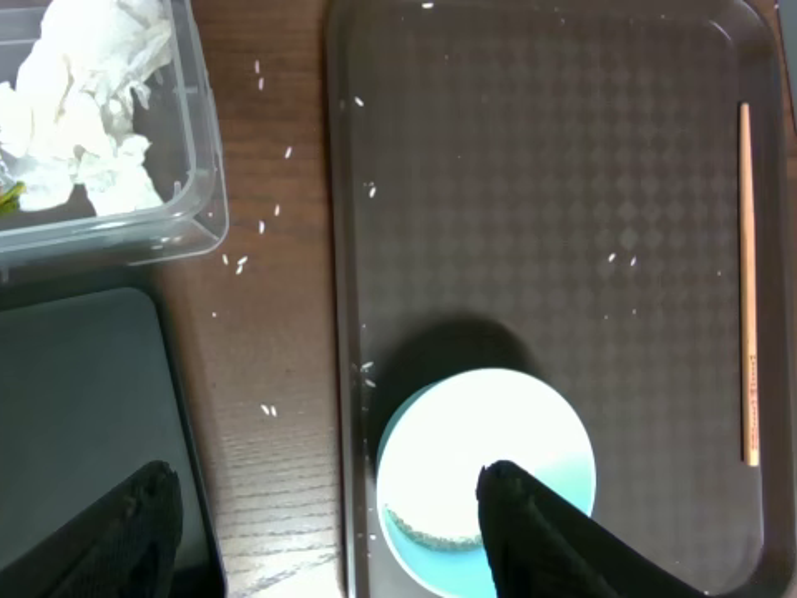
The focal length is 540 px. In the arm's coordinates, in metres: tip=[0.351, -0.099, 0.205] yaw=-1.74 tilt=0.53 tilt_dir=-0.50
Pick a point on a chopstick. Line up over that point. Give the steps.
Chopstick: at (748, 235)
Going straight down, the gripper lands at: (254, 376)
Offset right in the picture ≈ 0.325 m
Offset up in the picture ≈ 0.090 m
Picture right, in the arm's axes = (cos(yaw), sin(yaw)) = (cos(-1.74), sin(-1.74)) = (-0.168, -0.986)
Picture up, in the arm's axes = (-sin(yaw), cos(yaw)) = (0.986, -0.168)
Move = offset right × picture right + offset up × picture up = 0.325 × (-0.168, -0.986) + 0.090 × (0.986, -0.168) = (0.034, -0.336) m
Target = tip + move = (0.351, -0.099) + (0.034, -0.336) = (0.385, -0.435) m
Distance to move = √(0.034² + (-0.336)²) = 0.338 m
Lined up already (within 0.02 m)? 0.338 ≥ 0.02, so no
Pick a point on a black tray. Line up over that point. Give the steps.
Black tray: at (533, 115)
Going straight down, the gripper lands at: (254, 376)
Offset right in the picture ≈ 0.169 m
Offset up in the picture ≈ 0.159 m
Picture right, in the arm's axes = (cos(yaw), sin(yaw)) = (cos(-1.74), sin(-1.74)) = (-0.168, -0.986)
Picture up, in the arm's axes = (-sin(yaw), cos(yaw)) = (0.986, -0.168)
Move = offset right × picture right + offset up × picture up = 0.169 × (-0.168, -0.986) + 0.159 × (0.986, -0.168) = (0.128, -0.193) m
Target = tip + move = (0.351, -0.099) + (0.128, -0.193) = (0.479, -0.292) m
Distance to move = √(0.128² + (-0.193)²) = 0.232 m
Lined up already (within 0.02 m)? 0.232 ≥ 0.02, so no
